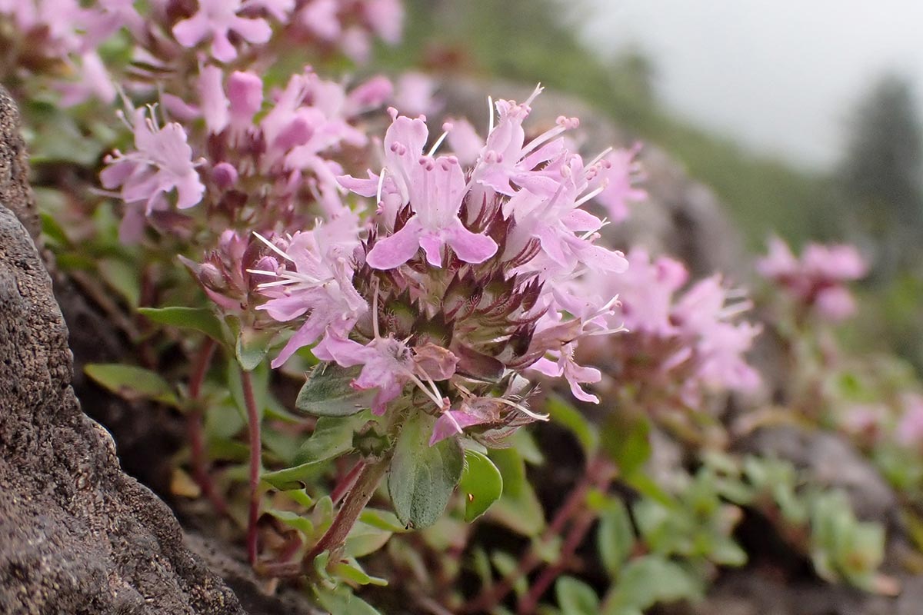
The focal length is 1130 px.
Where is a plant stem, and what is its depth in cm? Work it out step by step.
Position in the image: (253, 463)
Edge pixels: (245, 370), (254, 563)
Size in pixels = sqrt((254 - 245)**2 + (563 - 370)**2) = 193 px
Real size ~ 1.5 cm
Depth = focal length * real size / size in pixels = 1130 * 1.5 / 193 = 8.8 cm
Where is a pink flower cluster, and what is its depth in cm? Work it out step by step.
Position in the image: (456, 272)
Edge pixels: (273, 364), (628, 186)
Size in pixels = sqrt((628 - 273)**2 + (364 - 186)**2) = 397 px
Real size ~ 2.5 cm
Depth = focal length * real size / size in pixels = 1130 * 2.5 / 397 = 7.1 cm
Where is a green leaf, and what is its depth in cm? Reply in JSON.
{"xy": [423, 473], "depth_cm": 7.3}
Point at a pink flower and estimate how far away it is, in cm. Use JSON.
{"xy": [425, 204], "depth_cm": 7.0}
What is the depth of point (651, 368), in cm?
10.7
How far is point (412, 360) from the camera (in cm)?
7.0
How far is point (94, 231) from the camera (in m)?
0.108
